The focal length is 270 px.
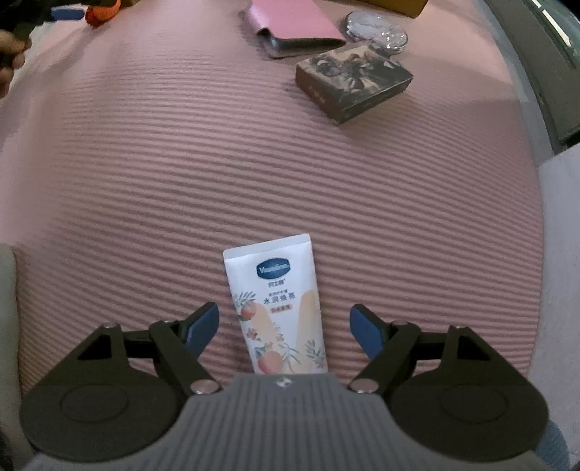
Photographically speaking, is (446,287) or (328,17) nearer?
(446,287)

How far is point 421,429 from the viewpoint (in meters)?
0.036

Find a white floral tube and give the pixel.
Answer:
(279, 308)

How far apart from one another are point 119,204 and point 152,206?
3.2cm

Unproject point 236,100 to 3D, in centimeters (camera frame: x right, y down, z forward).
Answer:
(-3.7, -11.1, 18.7)

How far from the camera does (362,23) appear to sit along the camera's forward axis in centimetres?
21.5

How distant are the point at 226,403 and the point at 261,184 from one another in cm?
14.3

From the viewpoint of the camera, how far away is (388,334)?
0.084 meters

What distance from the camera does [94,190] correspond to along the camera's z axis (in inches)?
6.80

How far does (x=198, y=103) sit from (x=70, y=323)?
0.211 metres

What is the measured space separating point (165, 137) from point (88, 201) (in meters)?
0.085

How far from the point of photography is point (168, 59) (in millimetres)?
198

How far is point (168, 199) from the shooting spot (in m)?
0.169

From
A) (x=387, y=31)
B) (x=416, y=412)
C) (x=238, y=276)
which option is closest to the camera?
(x=416, y=412)

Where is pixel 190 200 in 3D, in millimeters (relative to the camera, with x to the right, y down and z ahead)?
(-63, -26, 169)

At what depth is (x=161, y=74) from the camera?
19.4 cm

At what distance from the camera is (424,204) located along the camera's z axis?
6.86 inches

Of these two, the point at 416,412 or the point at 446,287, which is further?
the point at 446,287
